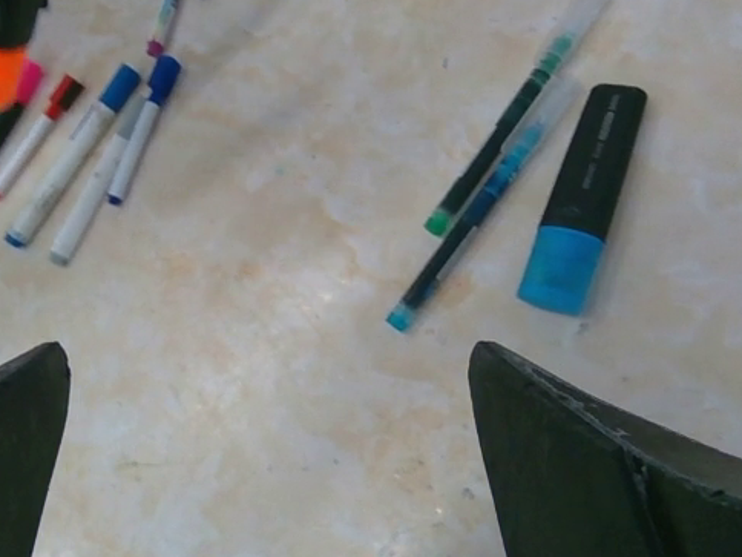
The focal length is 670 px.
The orange cap: still ahead of the fingertips after they advance 40 cm in the direction they face? Return a boolean.
Answer:
false
Along the approach direction, how far is the blue-capped highlighter seen at column 564, row 253 past the fingertips?
Answer:
about 9.8 cm
Does reaching the blue-capped highlighter seen at column 564, row 253 mean moving the hand left or right?
Answer:
right
Sideways move to line up with the orange cap, please.
Answer:
left: 12.1 cm
